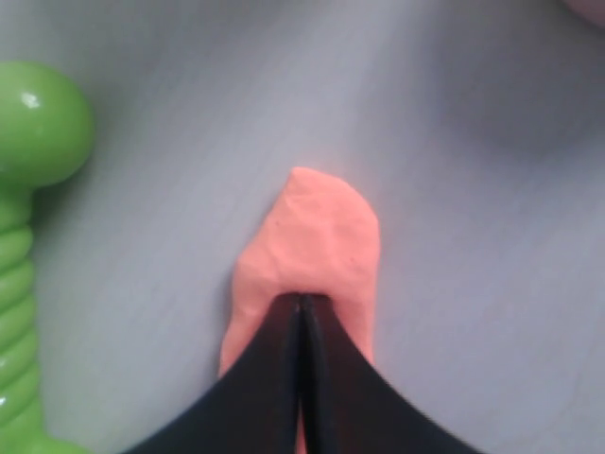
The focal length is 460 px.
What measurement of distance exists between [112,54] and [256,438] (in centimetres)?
10.6

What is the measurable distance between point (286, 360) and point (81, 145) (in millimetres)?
73

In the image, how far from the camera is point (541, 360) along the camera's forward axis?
0.122m

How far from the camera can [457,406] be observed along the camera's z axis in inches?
4.95

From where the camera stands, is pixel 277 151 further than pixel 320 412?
Yes

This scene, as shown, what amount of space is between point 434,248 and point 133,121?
3.44 inches

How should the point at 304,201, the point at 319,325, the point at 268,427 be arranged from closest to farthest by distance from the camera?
the point at 268,427
the point at 319,325
the point at 304,201

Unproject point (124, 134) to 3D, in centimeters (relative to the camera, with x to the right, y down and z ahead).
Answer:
(-4.8, -1.9, 12.7)

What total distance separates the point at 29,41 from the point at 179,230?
0.065m

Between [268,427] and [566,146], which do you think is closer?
[268,427]

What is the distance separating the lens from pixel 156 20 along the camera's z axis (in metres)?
0.123

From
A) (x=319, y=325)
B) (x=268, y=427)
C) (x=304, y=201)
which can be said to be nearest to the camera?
(x=268, y=427)

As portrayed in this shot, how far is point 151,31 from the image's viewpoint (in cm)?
12.4

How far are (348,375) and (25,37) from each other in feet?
0.397

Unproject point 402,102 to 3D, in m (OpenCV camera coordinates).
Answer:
(0.026, -0.026, 0.119)

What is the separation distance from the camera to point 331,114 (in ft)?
0.398

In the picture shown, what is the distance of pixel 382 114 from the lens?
12.0cm

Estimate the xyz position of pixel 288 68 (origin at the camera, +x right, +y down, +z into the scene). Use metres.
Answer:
(-0.003, -0.036, 0.121)

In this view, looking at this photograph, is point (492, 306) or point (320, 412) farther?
point (492, 306)

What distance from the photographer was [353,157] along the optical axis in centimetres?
12.2

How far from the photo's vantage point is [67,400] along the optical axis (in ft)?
0.449

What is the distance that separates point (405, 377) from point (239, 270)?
2.10 inches

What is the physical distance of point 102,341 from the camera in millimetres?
134
